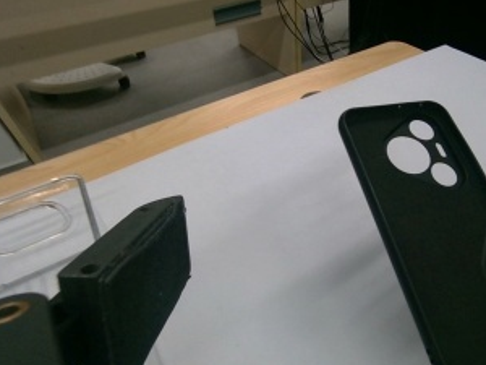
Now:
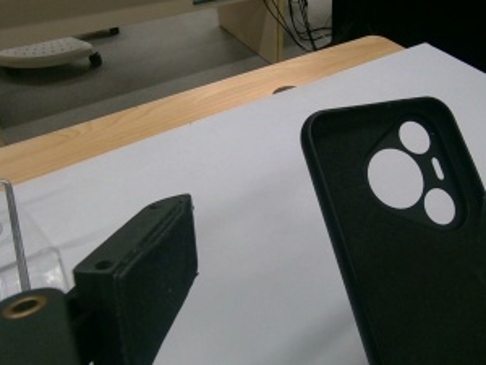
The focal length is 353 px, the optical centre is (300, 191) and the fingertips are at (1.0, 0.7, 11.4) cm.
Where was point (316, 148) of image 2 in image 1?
[350, 132]
